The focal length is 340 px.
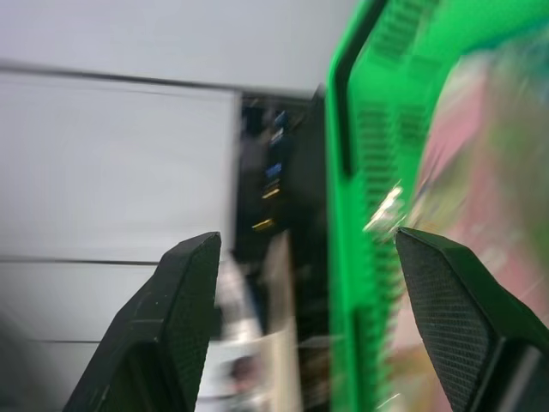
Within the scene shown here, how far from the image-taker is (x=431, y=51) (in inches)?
12.12

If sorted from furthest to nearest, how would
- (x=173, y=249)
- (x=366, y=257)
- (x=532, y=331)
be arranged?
(x=366, y=257), (x=173, y=249), (x=532, y=331)

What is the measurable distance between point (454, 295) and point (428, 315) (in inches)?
0.64

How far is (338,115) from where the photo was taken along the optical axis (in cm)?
35.0

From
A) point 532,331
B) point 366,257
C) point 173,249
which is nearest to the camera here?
point 532,331

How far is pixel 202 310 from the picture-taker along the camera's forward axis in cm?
8.3

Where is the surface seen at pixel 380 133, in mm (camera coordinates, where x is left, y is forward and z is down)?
(-106, 341, -74)

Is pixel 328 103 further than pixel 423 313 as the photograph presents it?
Yes

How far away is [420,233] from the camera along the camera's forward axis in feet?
0.317

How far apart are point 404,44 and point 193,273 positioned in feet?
1.063

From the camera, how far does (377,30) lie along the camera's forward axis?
319mm

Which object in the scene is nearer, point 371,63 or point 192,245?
point 192,245

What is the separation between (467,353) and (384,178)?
10.55 inches

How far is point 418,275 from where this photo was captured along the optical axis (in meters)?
0.093

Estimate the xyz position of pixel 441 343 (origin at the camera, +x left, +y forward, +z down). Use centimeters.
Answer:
(-3.9, 7.8, 3.2)

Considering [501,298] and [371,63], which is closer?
[501,298]

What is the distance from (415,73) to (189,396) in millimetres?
353

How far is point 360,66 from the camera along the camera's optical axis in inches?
13.84

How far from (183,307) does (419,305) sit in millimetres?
63

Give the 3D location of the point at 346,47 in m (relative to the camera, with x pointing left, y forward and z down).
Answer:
(-0.073, 0.345, -0.163)

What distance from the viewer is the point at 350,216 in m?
0.311

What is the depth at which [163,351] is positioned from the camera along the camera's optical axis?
0.061 m

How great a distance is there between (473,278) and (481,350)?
0.048ft
